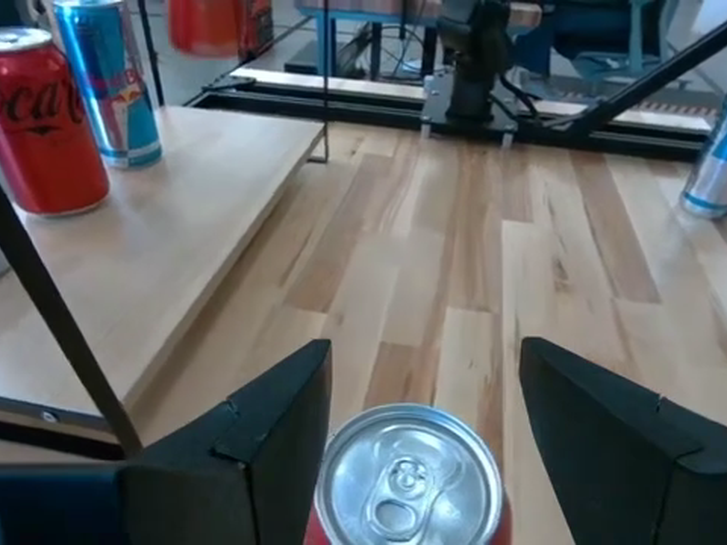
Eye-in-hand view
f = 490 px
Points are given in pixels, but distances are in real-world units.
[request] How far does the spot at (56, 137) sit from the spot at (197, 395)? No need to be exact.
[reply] 21 cm
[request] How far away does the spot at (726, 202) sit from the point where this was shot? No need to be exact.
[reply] 48 cm
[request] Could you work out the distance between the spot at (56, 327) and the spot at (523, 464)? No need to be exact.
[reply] 25 cm
